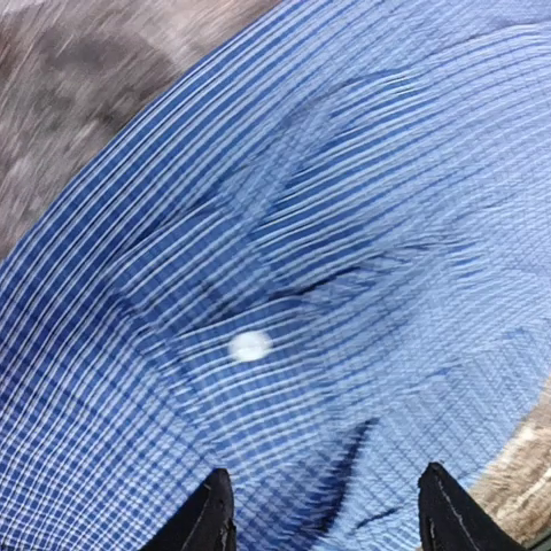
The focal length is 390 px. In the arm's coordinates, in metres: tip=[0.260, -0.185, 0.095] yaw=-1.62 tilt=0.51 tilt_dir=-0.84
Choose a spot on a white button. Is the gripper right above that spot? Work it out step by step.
White button: at (248, 346)
Going straight down, the gripper lands at: (265, 401)
Error right in the image ≈ -0.005 m
Error up in the image ≈ 0.023 m
Image right, in the arm's axes = (cos(yaw), sin(yaw)) = (cos(-1.62), sin(-1.62)) = (-0.049, -0.999)
Image up, in the arm's axes = (-sin(yaw), cos(yaw)) = (0.999, -0.049)
Move = error right × image right + error up × image up = -0.005 × (-0.049, -0.999) + 0.023 × (0.999, -0.049) = (0.023, 0.004) m
Goal = tip + move = (0.260, -0.185) + (0.023, 0.004) = (0.283, -0.181) m
Distance to move = √(0.023² + 0.004²) = 0.023 m
Lined up (within 0.02 m)? 0.023 ≥ 0.02, so no
